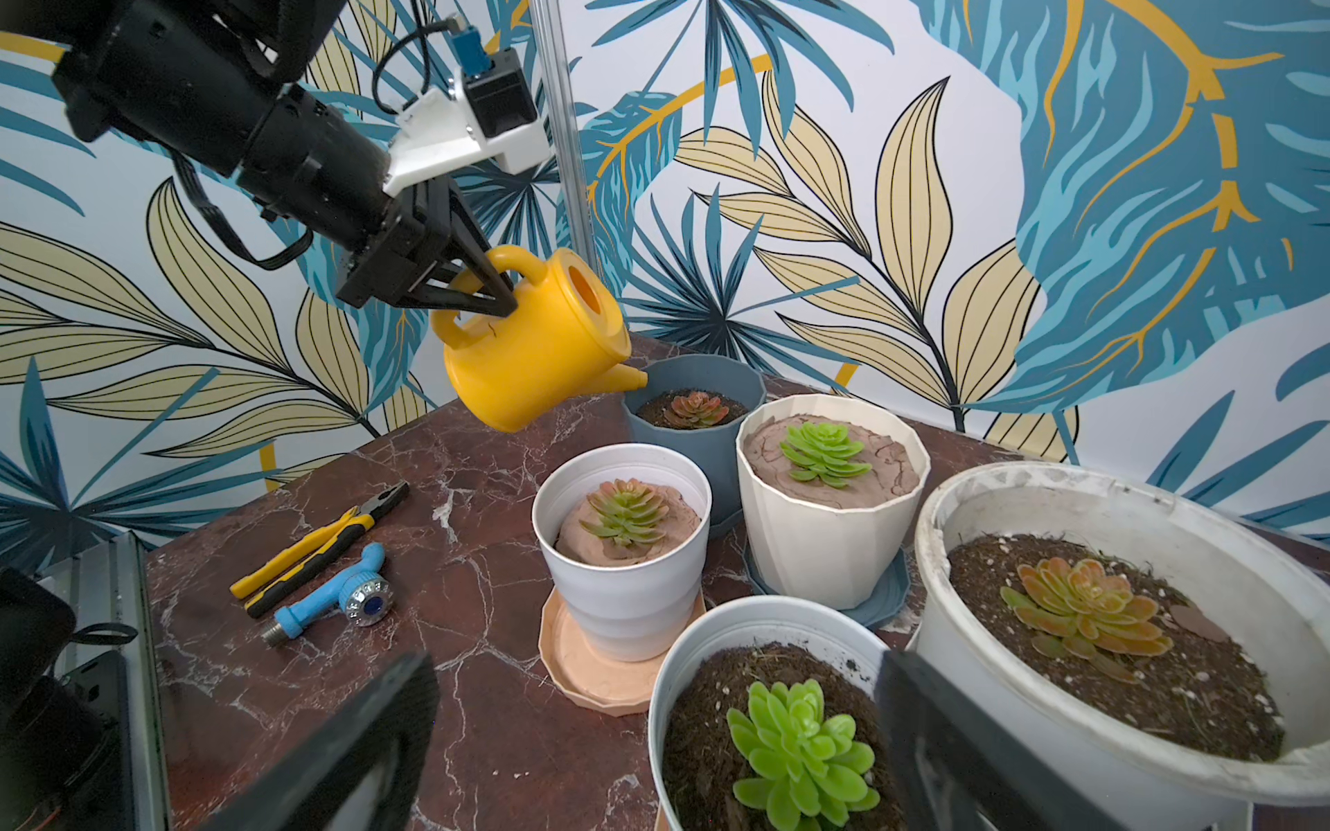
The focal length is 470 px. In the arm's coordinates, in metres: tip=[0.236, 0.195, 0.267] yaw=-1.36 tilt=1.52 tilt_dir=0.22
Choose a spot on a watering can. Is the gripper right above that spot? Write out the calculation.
Watering can: pixel (532, 352)
Spot straight below the gripper: below the picture
Gap right in the picture: about -0.097 m
Gap up in the picture: about 0.261 m
Picture right, in the arm's axes = (cos(yaw), sin(yaw)) = (cos(-1.36), sin(-1.36)) = (0.209, -0.978)
Picture up, in the arm's axes = (-sin(yaw), cos(yaw)) = (0.978, 0.209)
Move = gap right * picture right + gap up * picture up = -0.097 * (0.209, -0.978) + 0.261 * (0.978, 0.209) = (0.235, 0.149) m
Goal = tip + move = (0.236, 0.195) + (0.235, 0.149) = (0.471, 0.344) m
Distance to move = sqrt(0.235^2 + 0.149^2) = 0.278 m
Lined up (within 0.02 m)? 0.278 >= 0.02, so no
